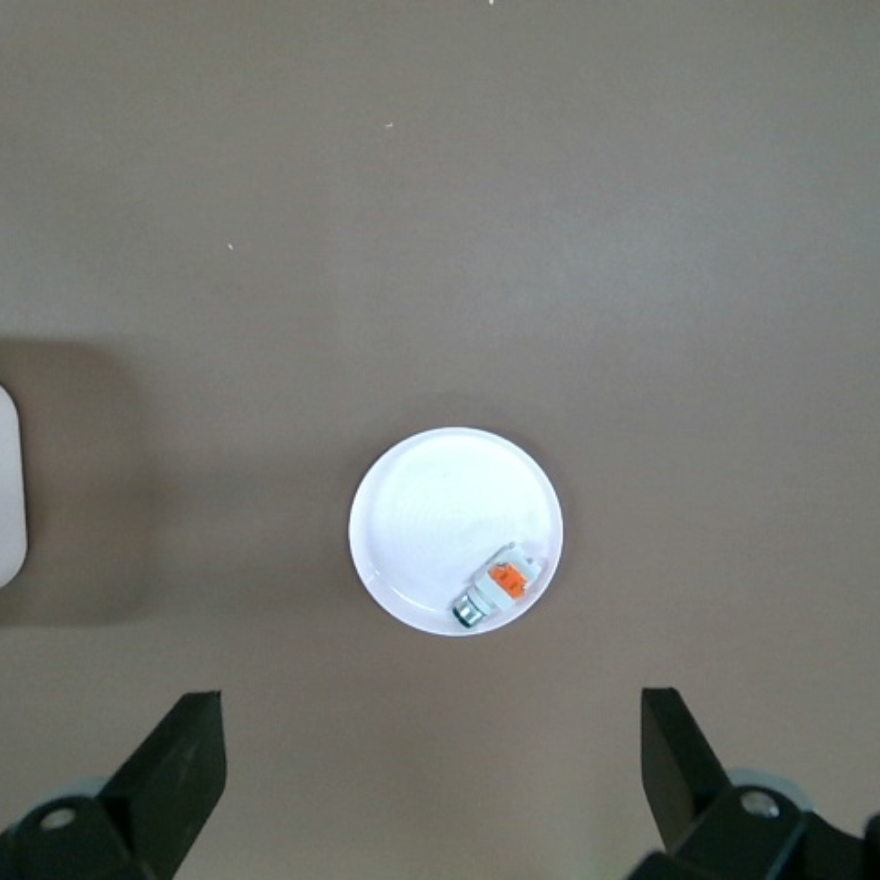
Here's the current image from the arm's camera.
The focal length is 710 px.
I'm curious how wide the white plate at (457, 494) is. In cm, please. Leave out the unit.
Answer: 18.3
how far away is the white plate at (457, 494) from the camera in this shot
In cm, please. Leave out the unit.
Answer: 62.2
